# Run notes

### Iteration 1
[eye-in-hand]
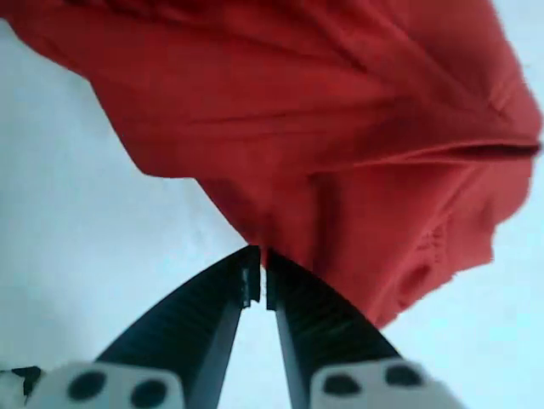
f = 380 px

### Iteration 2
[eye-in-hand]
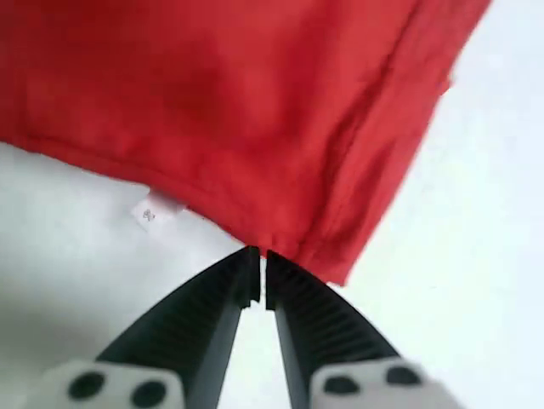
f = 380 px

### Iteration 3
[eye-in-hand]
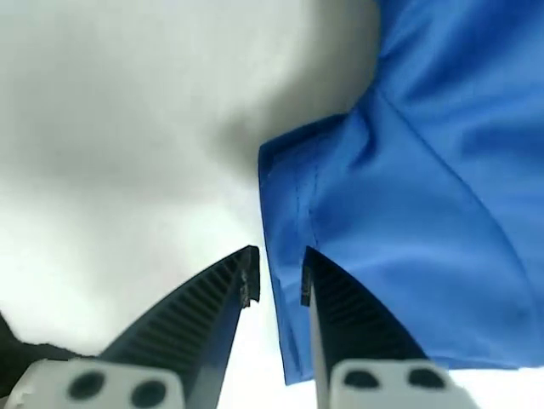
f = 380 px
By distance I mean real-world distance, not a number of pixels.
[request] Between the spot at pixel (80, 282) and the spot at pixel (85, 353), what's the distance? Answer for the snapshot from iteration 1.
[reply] Just about 4.1 centimeters.
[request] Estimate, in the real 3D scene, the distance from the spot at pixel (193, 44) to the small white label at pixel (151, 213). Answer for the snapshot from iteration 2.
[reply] Best guess: 7.5 centimeters.
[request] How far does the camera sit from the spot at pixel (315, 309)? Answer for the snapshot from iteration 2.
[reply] Its depth is about 10.1 centimeters.
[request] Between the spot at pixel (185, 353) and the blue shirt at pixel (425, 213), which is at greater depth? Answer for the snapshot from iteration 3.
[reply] I think the blue shirt at pixel (425, 213).
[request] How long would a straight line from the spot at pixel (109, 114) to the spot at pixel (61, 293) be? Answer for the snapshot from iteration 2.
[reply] 8.9 centimeters
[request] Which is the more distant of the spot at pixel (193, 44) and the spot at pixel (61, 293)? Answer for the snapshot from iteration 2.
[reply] The spot at pixel (61, 293), it's more distant.
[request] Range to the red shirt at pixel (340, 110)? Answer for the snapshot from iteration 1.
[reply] 13.6 centimeters.
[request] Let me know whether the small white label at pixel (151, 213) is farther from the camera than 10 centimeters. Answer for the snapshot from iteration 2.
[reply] Yes
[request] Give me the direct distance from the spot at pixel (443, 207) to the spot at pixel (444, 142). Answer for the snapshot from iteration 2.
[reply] It comes to 3.1 centimeters.
